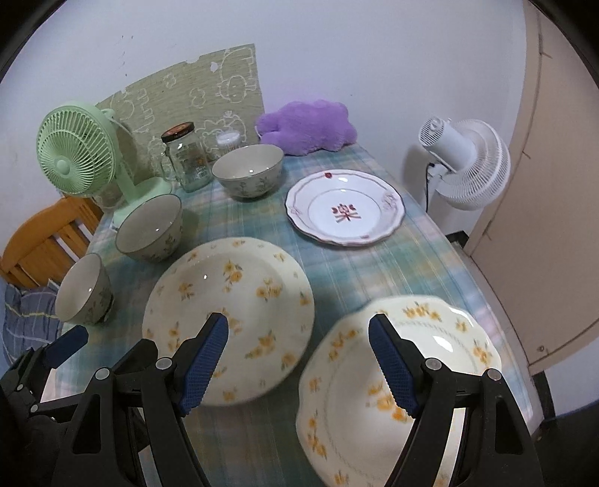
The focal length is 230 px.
<question>depth from camera for pixel [279, 96]
Round it. Spell it out.</question>
<answer>forty-five centimetres</answer>
<question>Say whether pixel [271, 380] sits closer to the lens than pixel [352, 91] does. (yes/no)</question>
<answer>yes</answer>
<question>Which of these two is further from the camera: pixel [219, 438], pixel [136, 229]?</question>
<answer>pixel [136, 229]</answer>
